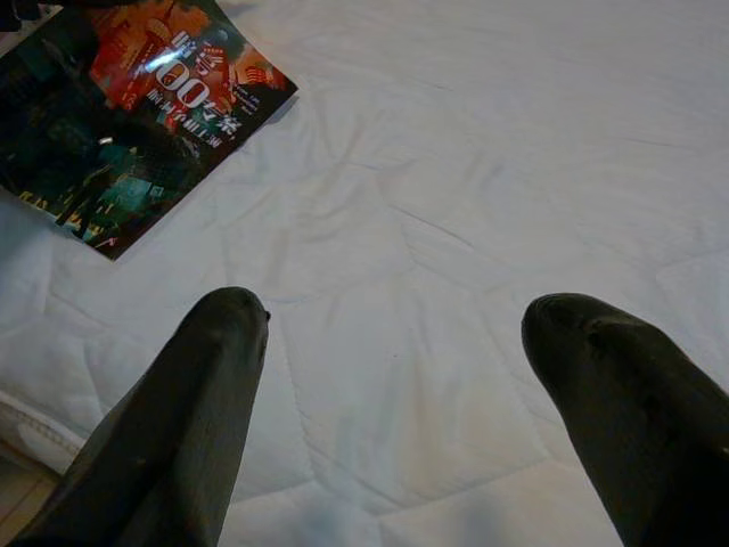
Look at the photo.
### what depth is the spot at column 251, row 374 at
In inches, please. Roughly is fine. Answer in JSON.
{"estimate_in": 4}

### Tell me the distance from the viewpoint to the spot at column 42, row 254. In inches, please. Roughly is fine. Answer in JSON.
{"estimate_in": 12}

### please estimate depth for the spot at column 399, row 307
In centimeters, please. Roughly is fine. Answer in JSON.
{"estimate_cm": 28}

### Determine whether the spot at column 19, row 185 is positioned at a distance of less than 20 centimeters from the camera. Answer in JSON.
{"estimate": false}

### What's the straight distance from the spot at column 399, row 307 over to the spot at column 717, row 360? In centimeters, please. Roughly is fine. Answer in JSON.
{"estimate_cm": 18}

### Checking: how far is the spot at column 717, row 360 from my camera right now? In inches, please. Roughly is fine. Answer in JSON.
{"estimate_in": 10}

